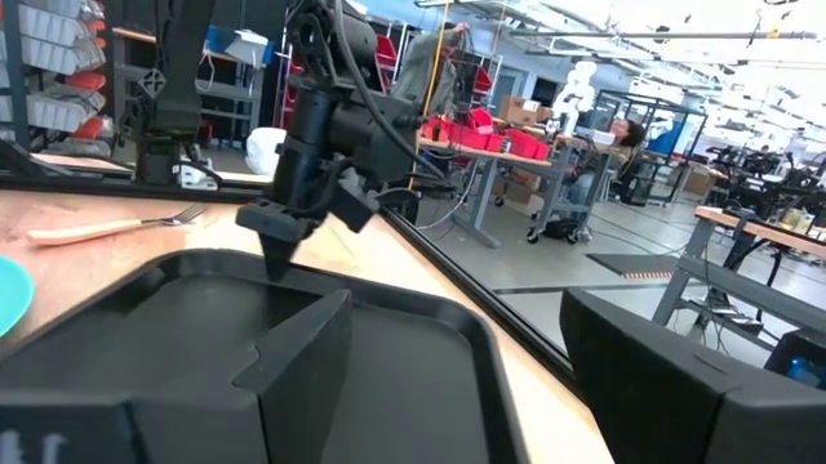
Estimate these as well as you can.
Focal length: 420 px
How far into the scene is the plate at (x=16, y=279), counting from the camera?
A) 0.677m
B) 0.328m

B

Give the horizontal offset in the image from the fingertips to the plate at (x=16, y=279).
A) 0.326m right
B) 0.326m left

B

